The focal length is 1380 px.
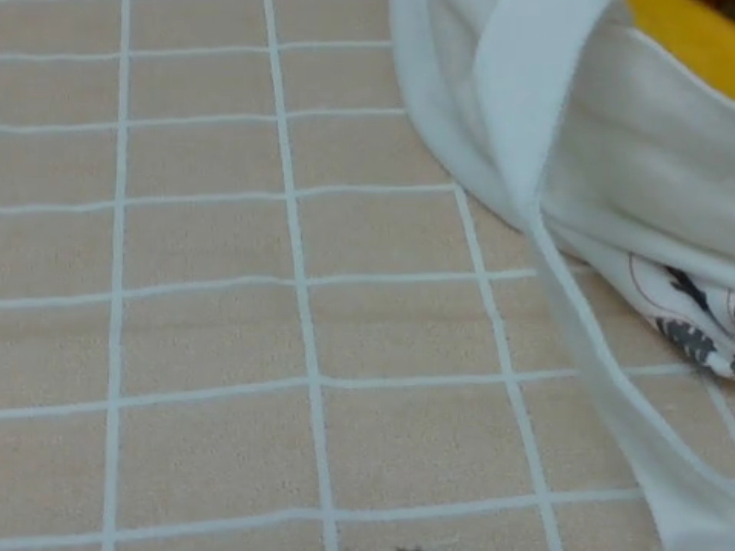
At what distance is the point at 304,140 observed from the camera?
1.324 feet

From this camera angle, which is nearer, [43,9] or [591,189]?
[591,189]

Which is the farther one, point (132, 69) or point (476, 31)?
point (132, 69)

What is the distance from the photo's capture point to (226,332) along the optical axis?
0.342 m

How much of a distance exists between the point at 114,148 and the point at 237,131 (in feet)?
0.118

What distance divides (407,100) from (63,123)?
0.101 metres

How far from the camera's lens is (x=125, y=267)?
1.178 feet

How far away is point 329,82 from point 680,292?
14.4 centimetres

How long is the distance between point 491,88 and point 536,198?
26 mm

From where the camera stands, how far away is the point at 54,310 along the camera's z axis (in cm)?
34.6

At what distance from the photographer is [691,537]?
0.922 ft

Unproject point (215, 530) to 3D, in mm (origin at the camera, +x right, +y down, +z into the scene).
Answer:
(-32, 54, 294)

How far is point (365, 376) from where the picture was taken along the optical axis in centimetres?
33.0

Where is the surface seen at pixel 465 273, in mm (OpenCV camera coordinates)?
(25, 0, 360)

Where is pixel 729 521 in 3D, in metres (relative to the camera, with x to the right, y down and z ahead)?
(0.073, 0.050, 0.279)

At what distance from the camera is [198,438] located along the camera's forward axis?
1.030 ft

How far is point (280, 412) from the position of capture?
0.321 metres

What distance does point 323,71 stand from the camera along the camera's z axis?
43.2 cm

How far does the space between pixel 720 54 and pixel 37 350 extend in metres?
0.190

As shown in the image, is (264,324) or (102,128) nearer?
(264,324)

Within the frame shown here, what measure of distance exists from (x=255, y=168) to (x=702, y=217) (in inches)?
5.37
